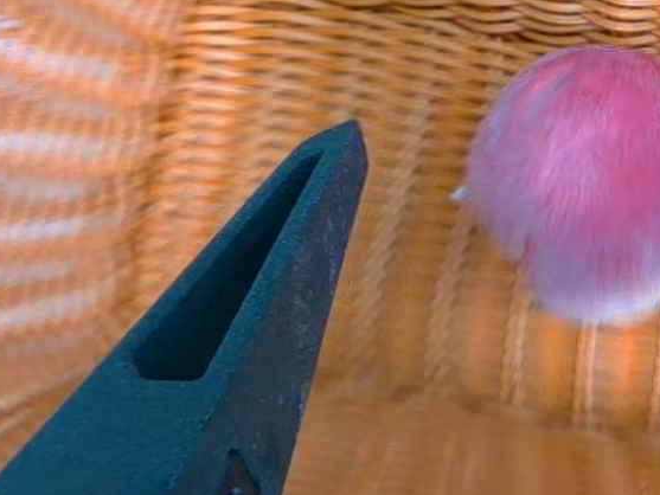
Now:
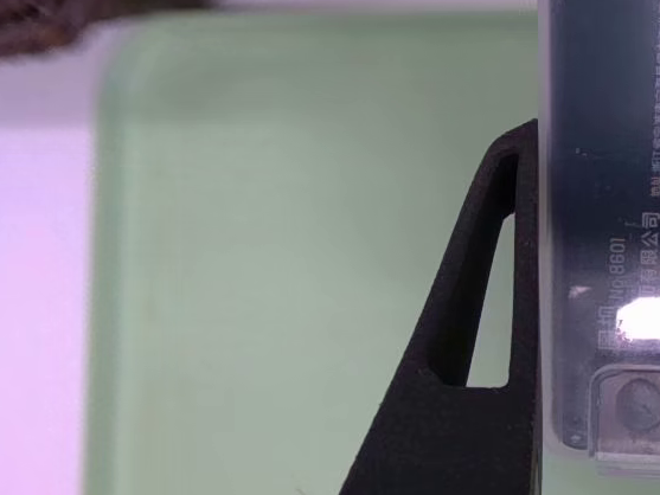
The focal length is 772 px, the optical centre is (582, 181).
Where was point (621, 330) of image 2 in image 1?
out of view
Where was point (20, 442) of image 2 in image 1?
out of view
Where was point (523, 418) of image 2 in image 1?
on the gripper
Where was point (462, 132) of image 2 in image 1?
out of view
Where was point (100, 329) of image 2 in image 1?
out of view
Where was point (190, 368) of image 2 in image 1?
out of view
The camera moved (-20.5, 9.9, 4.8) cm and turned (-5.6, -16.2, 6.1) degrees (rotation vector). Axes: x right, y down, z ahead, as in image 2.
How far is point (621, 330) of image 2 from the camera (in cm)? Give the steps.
Match in image 1: out of view, so can't triangulate
Depth by eye ~ 11.4 cm
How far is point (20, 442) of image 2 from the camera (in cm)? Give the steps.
Match in image 1: out of view, so can't triangulate
Depth by eye ~ 32.4 cm
